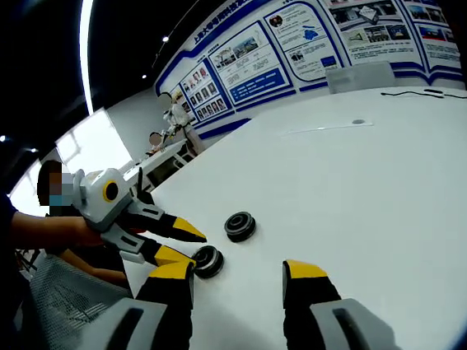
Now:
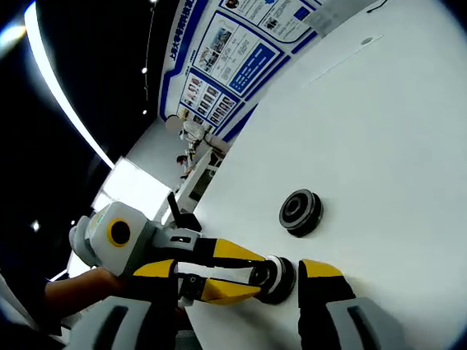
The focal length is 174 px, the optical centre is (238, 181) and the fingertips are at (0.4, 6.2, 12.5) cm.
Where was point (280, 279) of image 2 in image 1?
[212, 263]
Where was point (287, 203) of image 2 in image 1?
[233, 216]
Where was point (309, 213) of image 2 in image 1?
[245, 228]
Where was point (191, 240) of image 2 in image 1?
[158, 214]
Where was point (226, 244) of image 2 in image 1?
[183, 222]
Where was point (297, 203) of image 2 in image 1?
[240, 219]
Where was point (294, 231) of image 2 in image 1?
[231, 236]
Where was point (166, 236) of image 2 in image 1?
[139, 207]
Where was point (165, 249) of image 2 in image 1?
[137, 216]
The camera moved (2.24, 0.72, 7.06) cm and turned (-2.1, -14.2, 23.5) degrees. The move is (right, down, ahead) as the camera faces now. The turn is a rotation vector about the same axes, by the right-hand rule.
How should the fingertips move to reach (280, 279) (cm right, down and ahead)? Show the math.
In image 1: (212, 263)
Lens distortion: too large to triangulate
Depth ≈ 11.4 cm
Right of the camera ≈ 3.2 cm
Down from the camera ≈ 7.5 cm
From the fingertips = (right, down, depth) − fingertips = (3.2, 7.5, 11.4) − (0.4, 6.2, 12.5) = (2.8, 1.3, -1.1) cm
Is that point where the fingertips would close? maybe
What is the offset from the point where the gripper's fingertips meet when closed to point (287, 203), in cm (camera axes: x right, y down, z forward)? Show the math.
In image 1: (233, 216)
Lens distortion: small
Corrected for the turn = (233, 216) rotated by (2.1, 14.2, -23.5) degrees = (289, 201)
Disparity in x = 289 − 287 = 2 px, too small to triangulate
Depth ≈ 16.6 cm
Right of the camera ≈ 4.8 cm
Down from the camera ≈ 2.2 cm
From the fingertips = (right, down, depth) − fingertips = (4.8, 2.2, 16.6) − (0.4, 6.2, 12.5) = (4.4, -4.0, 4.1) cm
Is that point where the fingertips would close? no
